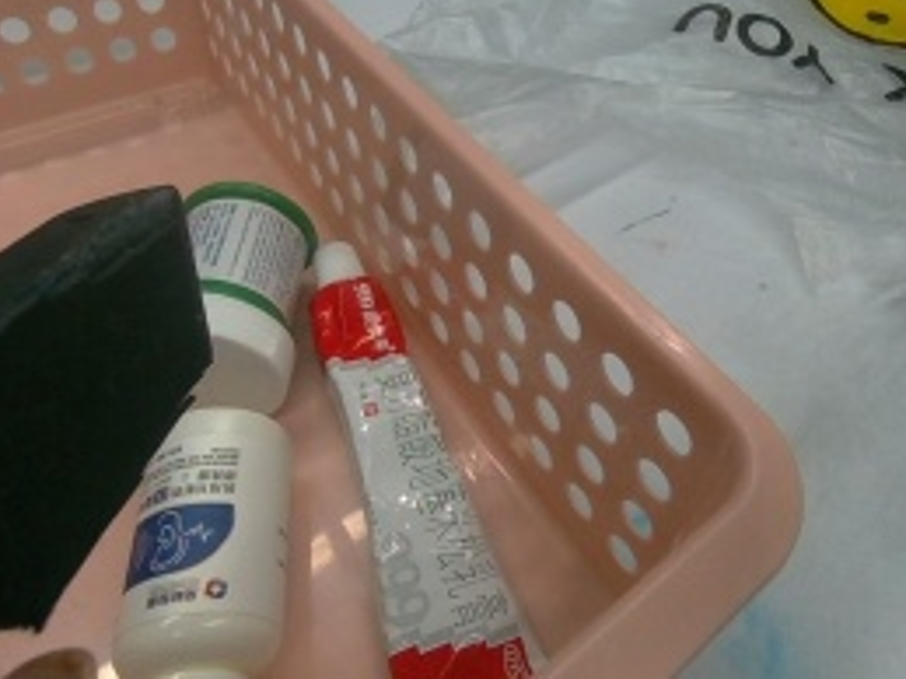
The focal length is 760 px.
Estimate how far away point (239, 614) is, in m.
0.145
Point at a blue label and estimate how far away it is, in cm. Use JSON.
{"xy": [180, 533], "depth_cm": 15.1}
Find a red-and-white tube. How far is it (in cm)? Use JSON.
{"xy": [453, 614], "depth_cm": 16.3}
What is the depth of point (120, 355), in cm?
6.9
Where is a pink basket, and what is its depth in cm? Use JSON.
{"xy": [152, 61], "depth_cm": 29.0}
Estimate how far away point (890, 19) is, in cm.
38.3
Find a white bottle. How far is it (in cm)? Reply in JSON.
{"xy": [201, 628], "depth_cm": 14.2}
